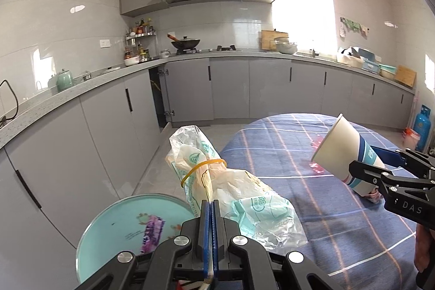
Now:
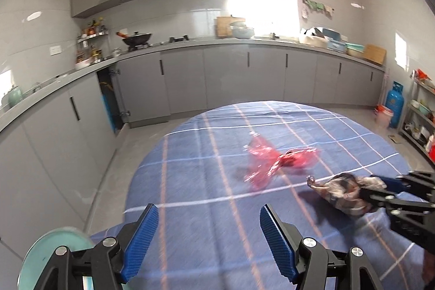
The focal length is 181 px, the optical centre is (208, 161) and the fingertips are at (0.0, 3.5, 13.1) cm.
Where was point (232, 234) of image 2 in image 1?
[306, 199]
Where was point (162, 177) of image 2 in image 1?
[248, 159]
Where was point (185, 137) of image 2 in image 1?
[258, 133]
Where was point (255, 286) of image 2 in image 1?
[326, 231]
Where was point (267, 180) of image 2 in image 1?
[323, 169]
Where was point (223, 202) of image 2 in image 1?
[296, 179]
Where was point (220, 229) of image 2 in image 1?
[298, 195]
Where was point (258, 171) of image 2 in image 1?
[317, 162]
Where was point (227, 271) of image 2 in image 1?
[307, 220]
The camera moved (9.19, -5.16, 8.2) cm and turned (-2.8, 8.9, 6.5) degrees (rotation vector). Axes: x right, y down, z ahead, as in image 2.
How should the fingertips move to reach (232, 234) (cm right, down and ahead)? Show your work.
In image 1: (306, 199)
Lens distortion: noticeable, but triangulation still works here
Corrected for the turn = (306, 199) rotated by (2.8, -8.9, -6.5) degrees = (275, 179)
Shift in y = 179 - 234 = -55 px
Pixels from centre = 179 - 161 = 18 px
Depth = (focal length * move down - pixels from centre * move ahead) / shift = (181 * (-5.16) - 18 * 8.2) / (-55) = (-933.96 - 147.6) / (-55) = -1081.56 / (-55) = 19.7 cm
Right of the camera: about 2.8 cm
Down from the camera: about 8.5 cm
Offset = (right, down, depth) - fingertips = (2.8, 8.5, 19.7) - (0.0, 3.5, 13.1) = (2.8, 5.0, 6.6) cm
If I closed now, would that point be between the fingertips? no
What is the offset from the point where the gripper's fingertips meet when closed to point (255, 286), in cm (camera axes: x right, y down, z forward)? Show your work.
In image 1: (326, 231)
Lens distortion: too large to triangulate
Depth: about 13.8 cm
Right of the camera: about 4.5 cm
Down from the camera: about 11.9 cm
Offset = (right, down, depth) - fingertips = (4.5, 11.9, 13.8) - (0.0, 3.5, 13.1) = (4.5, 8.4, 0.7) cm
If I closed now, would that point be between the fingertips? no
